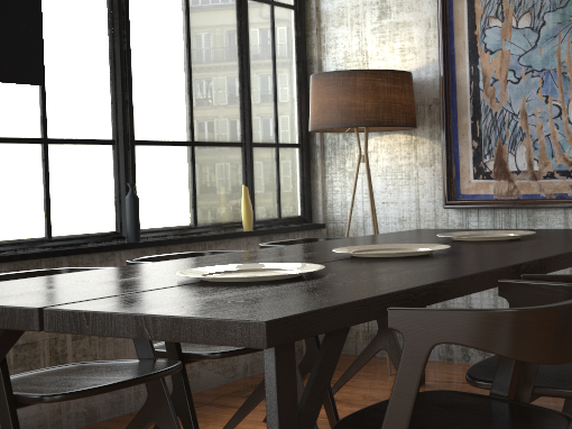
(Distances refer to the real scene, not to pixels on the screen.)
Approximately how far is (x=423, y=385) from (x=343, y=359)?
114cm

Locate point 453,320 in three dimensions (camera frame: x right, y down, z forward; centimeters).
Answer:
(44, 28, 260)

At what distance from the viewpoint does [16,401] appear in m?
3.76

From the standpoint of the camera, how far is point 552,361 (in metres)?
2.61

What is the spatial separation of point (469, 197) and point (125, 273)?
3488 millimetres

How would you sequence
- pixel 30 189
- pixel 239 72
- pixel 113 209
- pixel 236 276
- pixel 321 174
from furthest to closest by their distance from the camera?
pixel 321 174
pixel 239 72
pixel 113 209
pixel 30 189
pixel 236 276

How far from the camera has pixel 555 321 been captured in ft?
8.49

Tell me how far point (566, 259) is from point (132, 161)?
9.73 feet

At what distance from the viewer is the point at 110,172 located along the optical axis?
6.04 metres

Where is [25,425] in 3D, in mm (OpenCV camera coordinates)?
(-1356, 1103, 5413)

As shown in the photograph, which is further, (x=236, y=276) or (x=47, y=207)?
(x=47, y=207)

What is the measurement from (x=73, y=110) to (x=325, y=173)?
2375mm

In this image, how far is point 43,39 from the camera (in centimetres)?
564

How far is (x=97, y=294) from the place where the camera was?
10.5 feet

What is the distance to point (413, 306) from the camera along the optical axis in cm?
304

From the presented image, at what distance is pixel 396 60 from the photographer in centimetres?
722

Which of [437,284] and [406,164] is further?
[406,164]

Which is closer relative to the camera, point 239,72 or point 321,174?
point 239,72

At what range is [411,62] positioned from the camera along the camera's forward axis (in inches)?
281

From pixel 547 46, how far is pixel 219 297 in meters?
4.17

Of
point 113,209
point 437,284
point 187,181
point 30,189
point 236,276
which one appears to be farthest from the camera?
point 187,181

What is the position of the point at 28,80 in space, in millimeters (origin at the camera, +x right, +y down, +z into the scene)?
(-1356, -713, 5470)

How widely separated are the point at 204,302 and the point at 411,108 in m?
4.13
